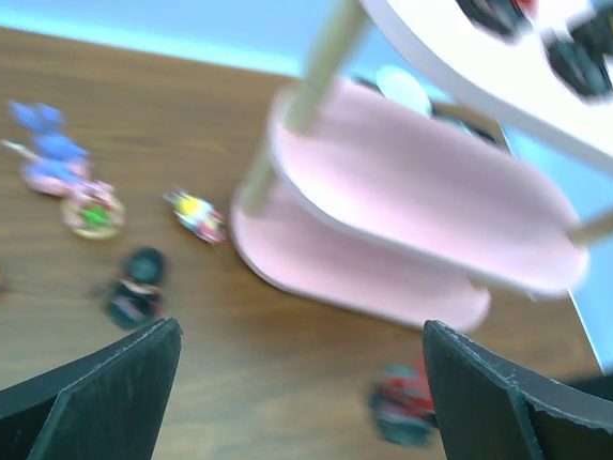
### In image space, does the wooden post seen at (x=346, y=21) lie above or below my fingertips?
Above.

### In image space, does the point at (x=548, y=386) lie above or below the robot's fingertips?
Below.

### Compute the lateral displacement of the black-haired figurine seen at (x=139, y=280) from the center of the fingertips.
Left: 15.9 cm.

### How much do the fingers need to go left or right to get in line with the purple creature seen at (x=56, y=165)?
Left: 27.7 cm.

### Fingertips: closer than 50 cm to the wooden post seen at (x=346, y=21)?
Yes.

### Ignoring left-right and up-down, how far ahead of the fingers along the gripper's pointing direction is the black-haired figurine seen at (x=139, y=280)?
15.9 cm.

